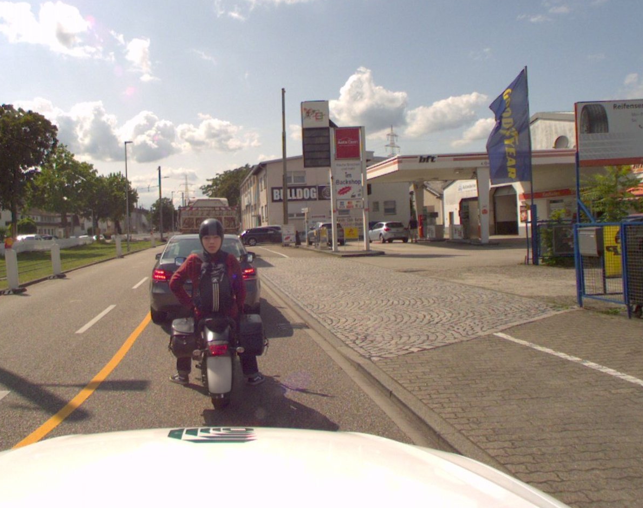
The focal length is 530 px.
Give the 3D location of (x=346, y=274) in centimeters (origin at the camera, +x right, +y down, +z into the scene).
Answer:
(56, 57, 1587)

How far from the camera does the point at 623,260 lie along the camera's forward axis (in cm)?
849

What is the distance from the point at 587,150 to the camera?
9.31 meters

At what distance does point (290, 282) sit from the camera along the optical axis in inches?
564

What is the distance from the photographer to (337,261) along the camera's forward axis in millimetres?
21163

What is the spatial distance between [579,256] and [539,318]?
1.63 m

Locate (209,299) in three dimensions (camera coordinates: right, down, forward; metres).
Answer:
(-1.02, 0.40, 4.59)

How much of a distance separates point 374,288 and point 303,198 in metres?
38.7

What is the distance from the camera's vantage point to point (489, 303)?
32.5 ft

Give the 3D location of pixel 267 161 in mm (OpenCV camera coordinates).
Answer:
(-5392, -8619, 49122)

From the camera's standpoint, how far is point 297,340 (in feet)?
24.1

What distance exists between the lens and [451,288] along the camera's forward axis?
39.2ft

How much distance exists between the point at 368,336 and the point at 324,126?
19693mm

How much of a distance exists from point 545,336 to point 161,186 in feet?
213

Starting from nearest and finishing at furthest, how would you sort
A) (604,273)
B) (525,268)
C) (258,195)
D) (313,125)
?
1. (604,273)
2. (525,268)
3. (313,125)
4. (258,195)

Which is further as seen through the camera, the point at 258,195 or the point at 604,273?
the point at 258,195

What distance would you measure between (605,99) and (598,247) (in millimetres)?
2351

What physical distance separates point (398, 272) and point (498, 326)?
8.05m

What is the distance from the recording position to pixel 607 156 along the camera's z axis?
939 centimetres

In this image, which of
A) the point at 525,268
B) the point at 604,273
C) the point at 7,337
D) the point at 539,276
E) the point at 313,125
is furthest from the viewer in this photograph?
the point at 313,125

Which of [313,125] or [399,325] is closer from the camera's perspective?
[399,325]

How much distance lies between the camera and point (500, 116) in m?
18.5

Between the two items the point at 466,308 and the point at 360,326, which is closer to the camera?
the point at 360,326
